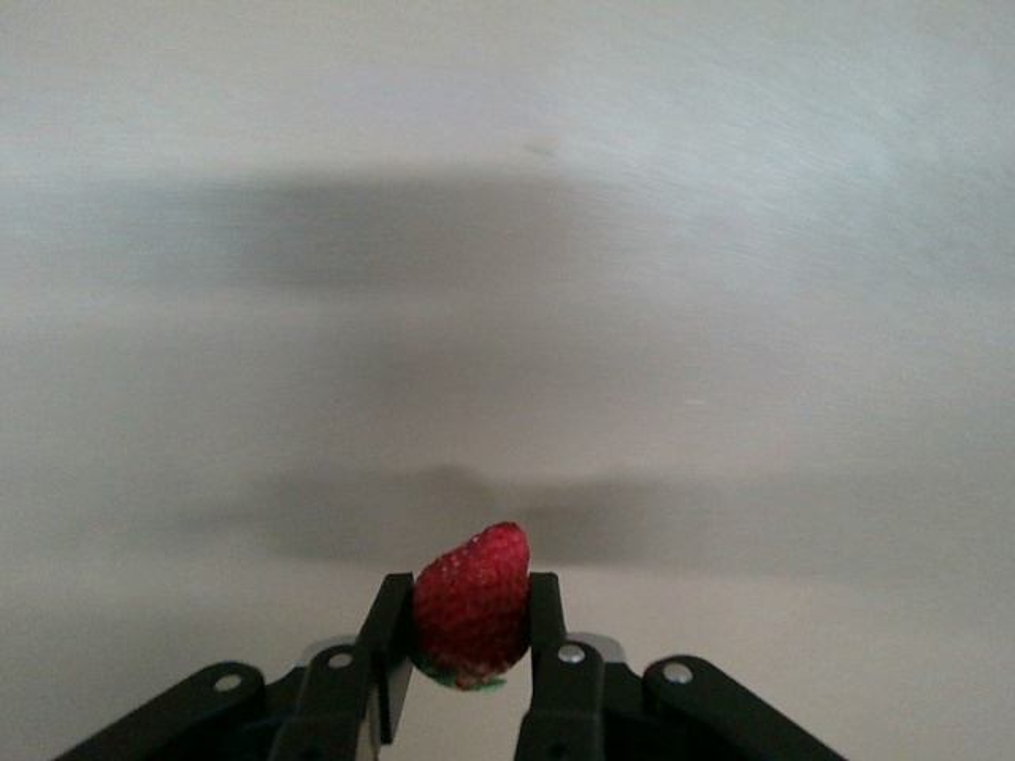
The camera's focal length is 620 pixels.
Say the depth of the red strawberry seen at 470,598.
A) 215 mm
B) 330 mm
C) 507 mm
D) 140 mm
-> D
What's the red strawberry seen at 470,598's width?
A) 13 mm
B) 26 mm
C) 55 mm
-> B
